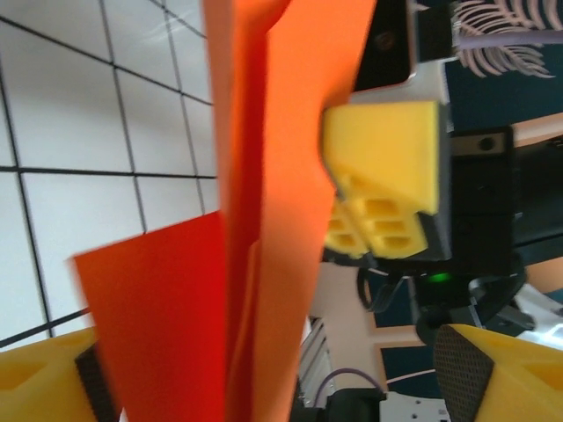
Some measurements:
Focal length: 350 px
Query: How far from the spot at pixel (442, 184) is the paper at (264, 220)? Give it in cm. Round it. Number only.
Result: 6
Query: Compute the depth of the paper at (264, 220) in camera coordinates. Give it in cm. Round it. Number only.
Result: 8
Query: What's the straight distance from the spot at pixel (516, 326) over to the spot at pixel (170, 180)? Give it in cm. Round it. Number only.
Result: 32
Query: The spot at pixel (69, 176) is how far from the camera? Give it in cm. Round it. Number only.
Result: 25
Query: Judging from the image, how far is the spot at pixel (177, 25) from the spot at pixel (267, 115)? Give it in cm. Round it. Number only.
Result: 42
